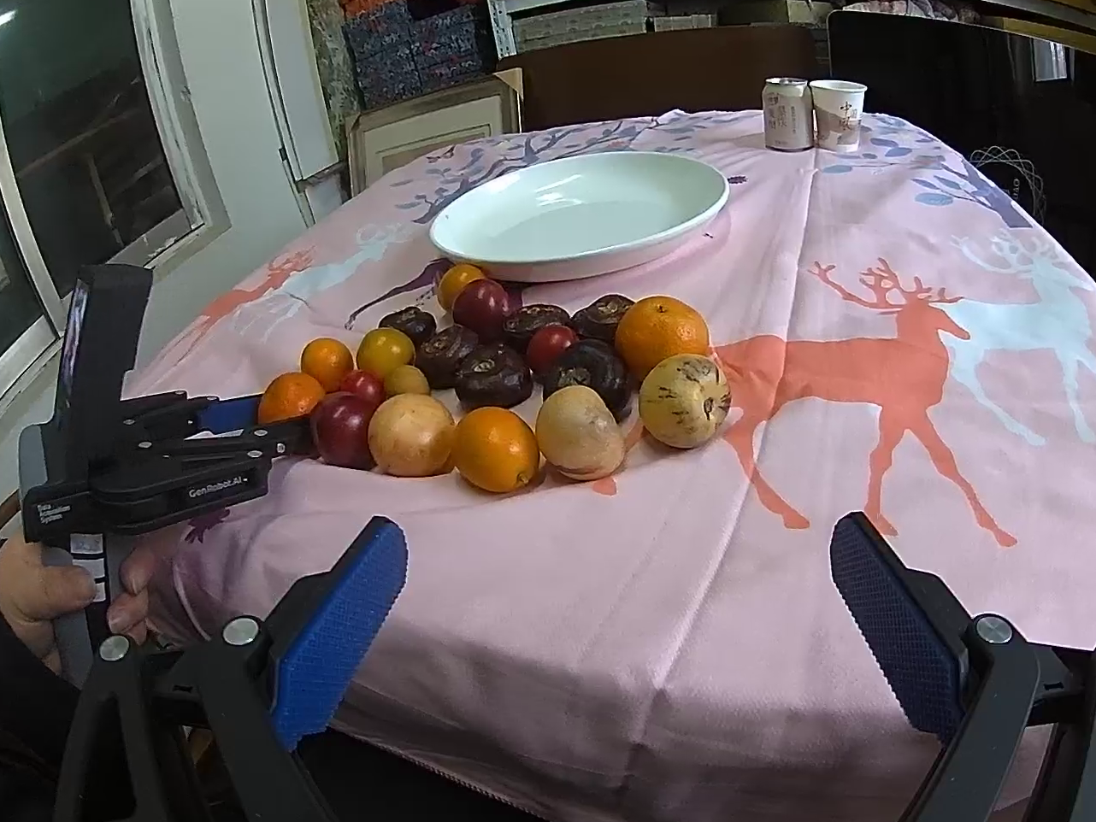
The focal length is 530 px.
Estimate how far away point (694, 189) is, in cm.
45.0
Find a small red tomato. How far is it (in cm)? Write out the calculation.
Pixel: (549, 342)
Opposite edges: (528, 362), (566, 326)
Apparent size = sqrt((566 - 528)^2 + (362 - 326)^2) = 52 px
Real size: about 2.8 cm
Depth = focal length * real size / apparent size = 530 * 2.8 / 52 = 28.5 cm
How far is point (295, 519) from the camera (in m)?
0.203
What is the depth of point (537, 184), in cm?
52.0
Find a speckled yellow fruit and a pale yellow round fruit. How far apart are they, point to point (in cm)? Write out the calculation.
Speckled yellow fruit: pixel (686, 396), depth: about 21.5 cm
Pale yellow round fruit: pixel (577, 431), depth: about 20.9 cm
Gap in the image plane: about 4.6 cm
Depth gap = 21.5 - 20.9 = 0.6 cm
Total distance = sqrt(gap in the image plane^2 + depth gap^2) = sqrt(4.6^2 + 0.6^2) = 4.6 cm
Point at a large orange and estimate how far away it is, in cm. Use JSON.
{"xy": [292, 392], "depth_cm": 25.0}
